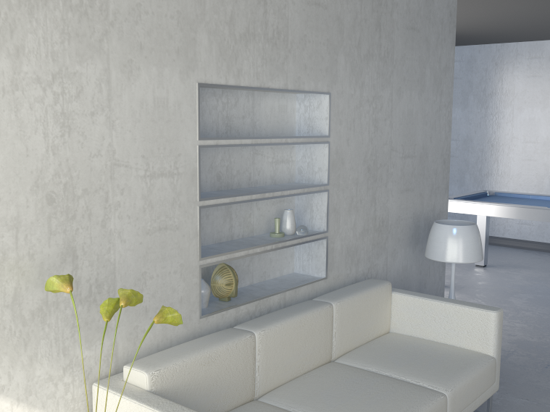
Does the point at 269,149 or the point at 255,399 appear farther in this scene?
the point at 269,149

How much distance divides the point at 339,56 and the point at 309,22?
30 centimetres

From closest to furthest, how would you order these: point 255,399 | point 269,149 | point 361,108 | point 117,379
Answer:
point 117,379 < point 255,399 < point 269,149 < point 361,108

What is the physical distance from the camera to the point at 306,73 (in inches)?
124

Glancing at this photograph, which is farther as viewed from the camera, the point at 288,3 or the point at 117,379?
the point at 288,3

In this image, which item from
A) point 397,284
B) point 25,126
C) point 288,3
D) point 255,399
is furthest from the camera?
point 397,284

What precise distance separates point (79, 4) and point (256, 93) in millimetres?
1183

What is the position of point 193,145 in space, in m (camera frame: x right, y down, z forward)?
(-0.33, -0.25, 2.62)

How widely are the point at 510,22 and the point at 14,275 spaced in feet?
18.1

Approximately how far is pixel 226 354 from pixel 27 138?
1.10 metres

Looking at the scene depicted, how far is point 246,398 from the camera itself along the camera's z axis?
2658 millimetres

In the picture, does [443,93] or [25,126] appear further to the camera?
[443,93]

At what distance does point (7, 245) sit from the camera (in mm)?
2056

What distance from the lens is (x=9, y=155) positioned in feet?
6.67

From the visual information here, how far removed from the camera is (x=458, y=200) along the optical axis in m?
5.82

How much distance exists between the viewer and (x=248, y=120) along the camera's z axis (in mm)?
3179

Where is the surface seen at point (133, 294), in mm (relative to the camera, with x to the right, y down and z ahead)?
(-445, 279, 2043)

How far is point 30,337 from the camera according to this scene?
2.14 metres

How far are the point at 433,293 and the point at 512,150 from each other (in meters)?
3.95

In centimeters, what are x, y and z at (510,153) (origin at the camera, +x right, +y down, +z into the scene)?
(289, -65, 779)

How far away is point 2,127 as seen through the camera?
6.59 ft

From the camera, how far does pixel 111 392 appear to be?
88.1 inches

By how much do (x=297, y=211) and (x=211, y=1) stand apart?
1.29 m
